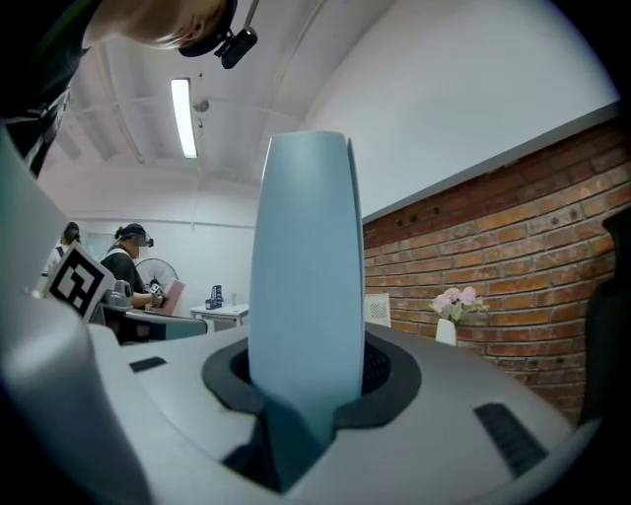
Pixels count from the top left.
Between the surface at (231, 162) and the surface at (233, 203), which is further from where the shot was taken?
The surface at (233, 203).
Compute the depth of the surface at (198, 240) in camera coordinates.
2.20 m.
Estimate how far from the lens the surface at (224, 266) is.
2.32 m.
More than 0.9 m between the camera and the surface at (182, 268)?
Yes.
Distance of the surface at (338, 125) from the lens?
0.93 m.
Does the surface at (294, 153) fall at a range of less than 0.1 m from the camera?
Yes.
